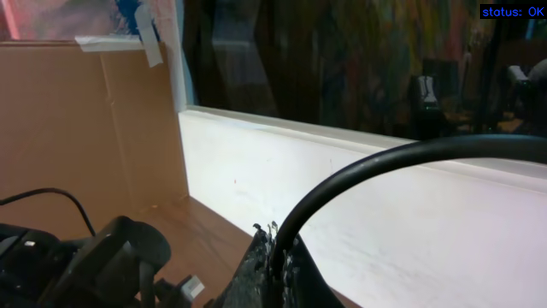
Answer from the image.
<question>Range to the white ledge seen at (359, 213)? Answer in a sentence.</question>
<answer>The white ledge seen at (359, 213) is at a depth of 56.6 centimetres.</answer>
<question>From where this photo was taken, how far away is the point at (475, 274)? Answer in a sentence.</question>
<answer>The depth of the point at (475, 274) is 42.9 centimetres.</answer>
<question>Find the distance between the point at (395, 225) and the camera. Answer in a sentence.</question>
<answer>The z-distance from the camera to the point at (395, 225) is 51.4 centimetres.</answer>
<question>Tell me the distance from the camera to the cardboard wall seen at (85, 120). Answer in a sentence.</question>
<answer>The depth of the cardboard wall seen at (85, 120) is 89.3 centimetres.</answer>
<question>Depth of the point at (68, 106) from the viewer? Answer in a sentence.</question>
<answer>The point at (68, 106) appears at a camera distance of 85.8 centimetres.</answer>
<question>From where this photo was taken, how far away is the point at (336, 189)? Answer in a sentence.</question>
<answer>In camera coordinates, the point at (336, 189) has a depth of 7.8 centimetres.</answer>
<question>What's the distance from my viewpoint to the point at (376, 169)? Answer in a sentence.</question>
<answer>The distance between the camera and the point at (376, 169) comes out to 7.2 centimetres.</answer>
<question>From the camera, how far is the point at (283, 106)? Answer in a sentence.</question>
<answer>From the look of it, the point at (283, 106) is 83.9 centimetres from the camera.</answer>
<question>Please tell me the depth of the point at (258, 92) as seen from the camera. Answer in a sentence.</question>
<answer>The distance from the camera to the point at (258, 92) is 89.5 centimetres.</answer>
